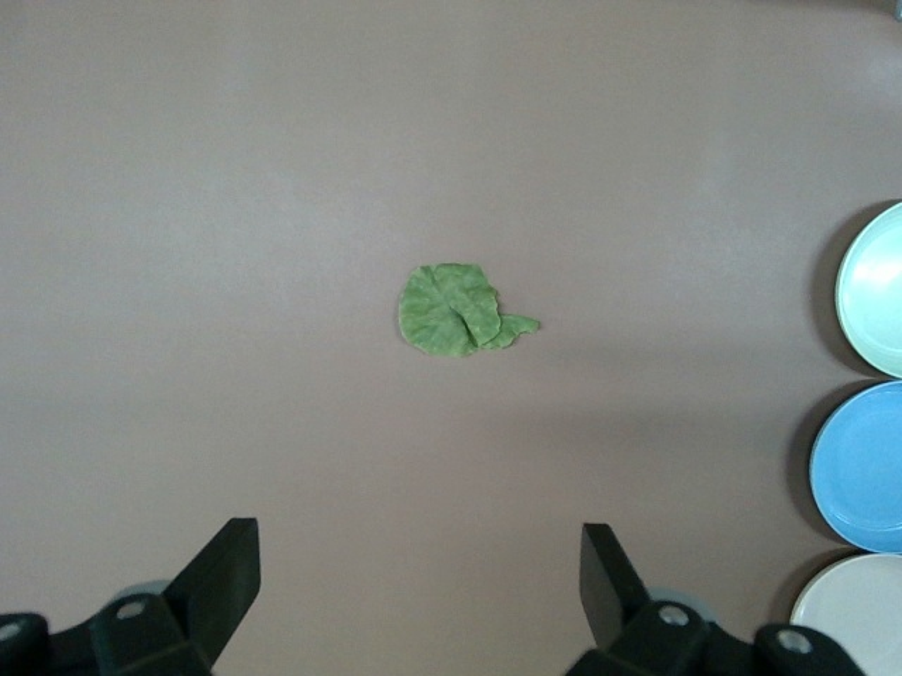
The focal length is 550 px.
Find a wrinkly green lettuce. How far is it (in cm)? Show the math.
Position in the image: (448, 317)
Endpoints: (469, 265), (469, 354)
Apparent size = 354 − 265 = 89 px
True size ≈ 9.7 cm
Distance = focal length × true size / apparent size = 550 × 9.7 / 89 = 59.9 cm
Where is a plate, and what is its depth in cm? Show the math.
Position in the image: (856, 457)
Endpoints: (856, 395), (856, 545)
Apparent size = 545 − 395 = 150 px
True size ≈ 17.4 cm
Distance = focal length × true size / apparent size = 550 × 17.4 / 150 = 63.8 cm
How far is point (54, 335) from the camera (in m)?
0.604
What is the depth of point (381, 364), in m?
0.610
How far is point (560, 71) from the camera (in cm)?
57.6
